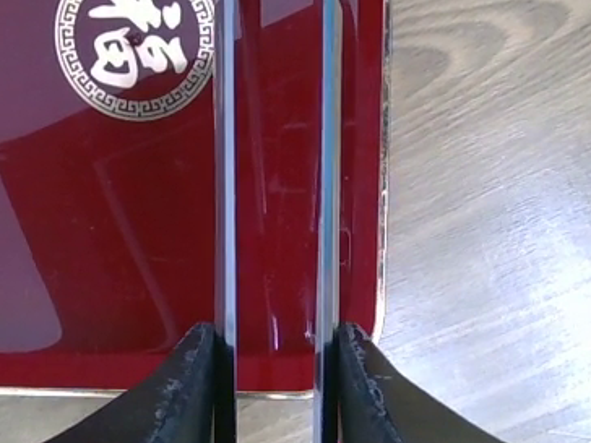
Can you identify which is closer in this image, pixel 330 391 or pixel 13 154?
pixel 330 391

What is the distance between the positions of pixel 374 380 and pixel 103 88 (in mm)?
153

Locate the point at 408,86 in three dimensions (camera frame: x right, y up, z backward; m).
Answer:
(0.038, 0.045, -0.217)

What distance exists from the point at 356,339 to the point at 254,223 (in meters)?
0.10

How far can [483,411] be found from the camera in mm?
229

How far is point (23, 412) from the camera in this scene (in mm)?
231

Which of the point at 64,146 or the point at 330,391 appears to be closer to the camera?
the point at 330,391

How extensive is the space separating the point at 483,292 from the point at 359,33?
9.8cm

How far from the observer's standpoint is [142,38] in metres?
0.21

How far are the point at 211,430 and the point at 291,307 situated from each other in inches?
4.02

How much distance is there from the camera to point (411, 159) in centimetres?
22.0

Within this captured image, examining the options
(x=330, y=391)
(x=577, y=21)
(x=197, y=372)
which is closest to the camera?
(x=197, y=372)

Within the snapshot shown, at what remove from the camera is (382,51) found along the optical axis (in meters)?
0.20

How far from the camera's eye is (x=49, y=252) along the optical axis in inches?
8.77

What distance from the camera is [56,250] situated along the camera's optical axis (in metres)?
0.22

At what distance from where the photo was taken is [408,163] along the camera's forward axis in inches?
8.66

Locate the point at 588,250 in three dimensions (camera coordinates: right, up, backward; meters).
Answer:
(0.102, -0.010, -0.222)

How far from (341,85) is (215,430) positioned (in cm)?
12.7

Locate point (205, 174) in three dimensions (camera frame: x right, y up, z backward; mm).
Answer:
(-31, 16, -219)

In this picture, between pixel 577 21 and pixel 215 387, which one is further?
pixel 577 21

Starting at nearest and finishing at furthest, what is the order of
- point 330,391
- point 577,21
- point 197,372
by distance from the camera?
point 197,372
point 330,391
point 577,21

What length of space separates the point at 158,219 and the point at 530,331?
0.452 ft

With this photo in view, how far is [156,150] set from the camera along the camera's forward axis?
218 millimetres
